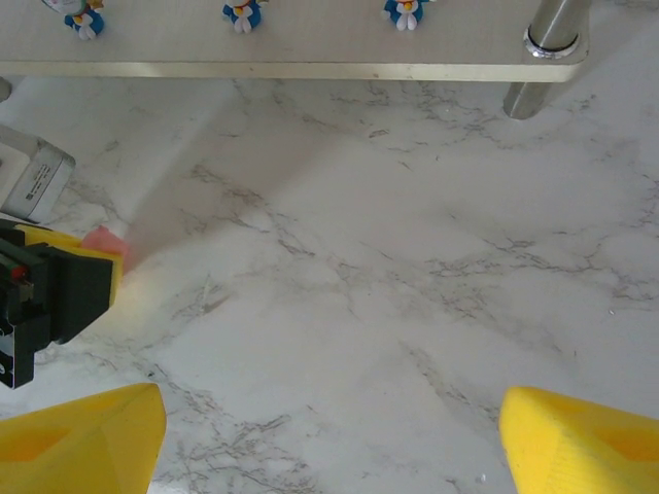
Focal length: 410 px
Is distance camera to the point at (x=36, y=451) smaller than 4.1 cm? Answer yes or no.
no
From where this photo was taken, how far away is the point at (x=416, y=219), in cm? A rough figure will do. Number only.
29
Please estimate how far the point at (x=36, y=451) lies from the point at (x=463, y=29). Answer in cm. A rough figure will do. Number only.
28
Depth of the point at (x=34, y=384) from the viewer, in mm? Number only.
294
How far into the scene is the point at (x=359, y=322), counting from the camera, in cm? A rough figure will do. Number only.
27
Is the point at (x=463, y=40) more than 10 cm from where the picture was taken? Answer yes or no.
yes
